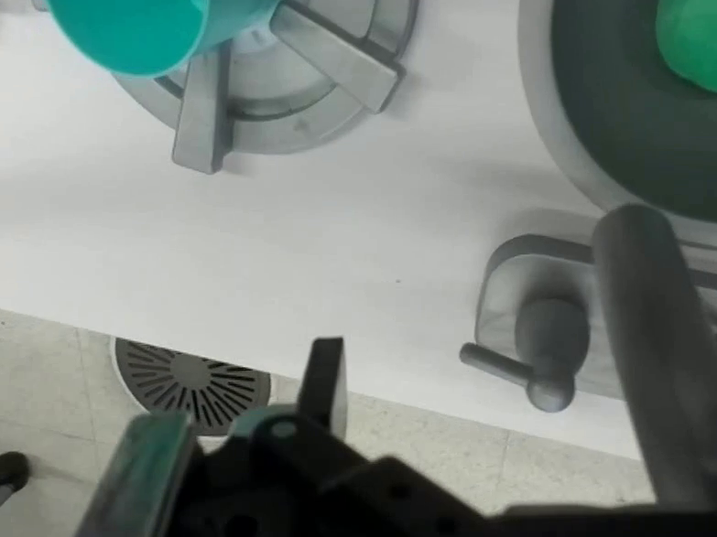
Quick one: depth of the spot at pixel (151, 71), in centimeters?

20.9

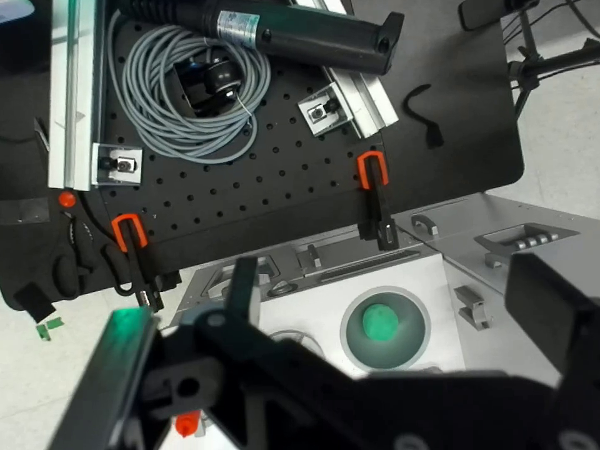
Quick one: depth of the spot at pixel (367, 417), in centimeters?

7.4

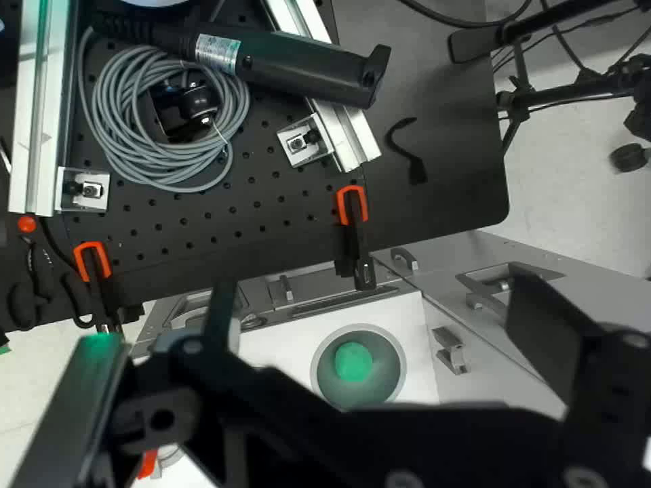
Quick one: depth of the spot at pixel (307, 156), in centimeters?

50.3

